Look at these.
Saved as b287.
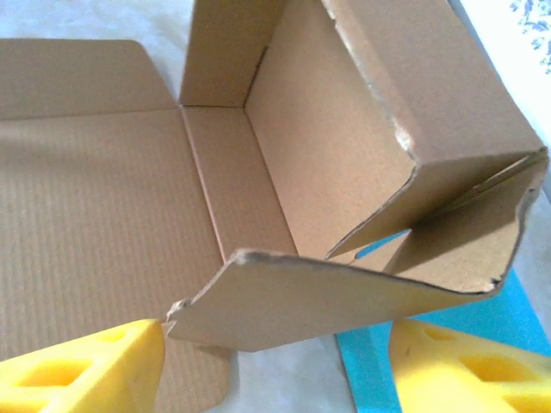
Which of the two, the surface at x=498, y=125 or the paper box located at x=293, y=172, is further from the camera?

The paper box located at x=293, y=172

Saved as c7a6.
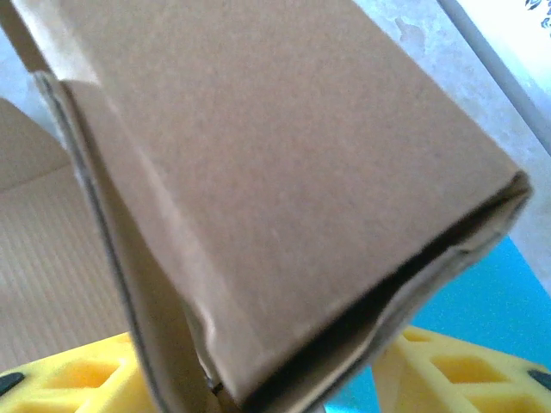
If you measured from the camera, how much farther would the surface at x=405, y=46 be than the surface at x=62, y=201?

Approximately 11.1 cm

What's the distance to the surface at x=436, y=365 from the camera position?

Approximately 6.8 cm

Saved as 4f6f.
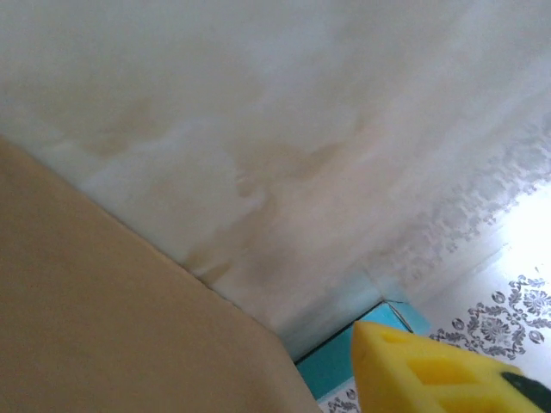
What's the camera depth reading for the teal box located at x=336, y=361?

Approximately 24.4 cm

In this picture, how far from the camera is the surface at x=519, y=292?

Approximately 41.1 cm

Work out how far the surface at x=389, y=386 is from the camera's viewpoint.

Approximately 6.8 cm

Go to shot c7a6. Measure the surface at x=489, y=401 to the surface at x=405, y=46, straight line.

Approximately 30.9 cm

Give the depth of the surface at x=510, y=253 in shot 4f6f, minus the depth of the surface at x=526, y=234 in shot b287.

12.2 cm

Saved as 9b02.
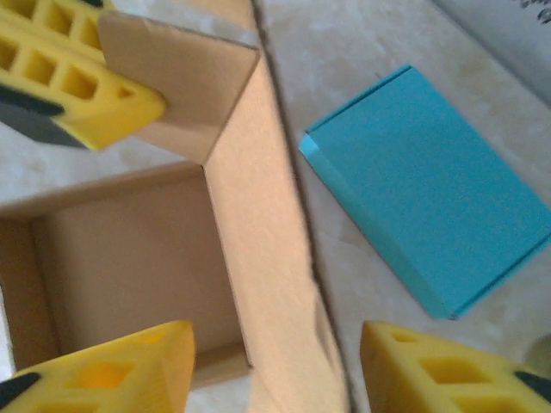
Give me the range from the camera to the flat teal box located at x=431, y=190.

Approximately 28.7 cm

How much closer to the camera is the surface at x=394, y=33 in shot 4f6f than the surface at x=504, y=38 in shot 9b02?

31.7 cm

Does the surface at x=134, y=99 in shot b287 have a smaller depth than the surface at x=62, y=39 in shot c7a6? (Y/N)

N

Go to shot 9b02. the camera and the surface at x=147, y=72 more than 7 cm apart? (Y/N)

Y

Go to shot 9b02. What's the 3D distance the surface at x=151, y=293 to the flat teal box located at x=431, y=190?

Approximately 25.6 cm

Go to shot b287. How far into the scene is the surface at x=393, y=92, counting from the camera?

Approximately 9.4 cm

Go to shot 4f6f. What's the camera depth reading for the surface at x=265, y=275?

Approximately 9.5 cm

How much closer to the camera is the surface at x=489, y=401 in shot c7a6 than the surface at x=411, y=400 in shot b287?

2.6 cm

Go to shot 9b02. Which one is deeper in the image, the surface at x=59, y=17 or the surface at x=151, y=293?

The surface at x=151, y=293

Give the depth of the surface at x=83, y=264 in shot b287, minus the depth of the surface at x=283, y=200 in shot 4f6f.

11.4 cm

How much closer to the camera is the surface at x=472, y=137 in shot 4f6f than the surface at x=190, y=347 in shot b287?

8.8 cm

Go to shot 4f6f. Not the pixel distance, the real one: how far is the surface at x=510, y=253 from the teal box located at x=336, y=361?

Approximately 31.4 cm

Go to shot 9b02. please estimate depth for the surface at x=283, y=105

Approximately 34.0 cm

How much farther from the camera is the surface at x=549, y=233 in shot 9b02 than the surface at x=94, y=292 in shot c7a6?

10.8 cm

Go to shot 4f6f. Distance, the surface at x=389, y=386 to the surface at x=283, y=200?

Approximately 4.3 cm

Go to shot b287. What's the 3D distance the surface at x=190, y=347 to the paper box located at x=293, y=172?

Approximately 11.8 cm

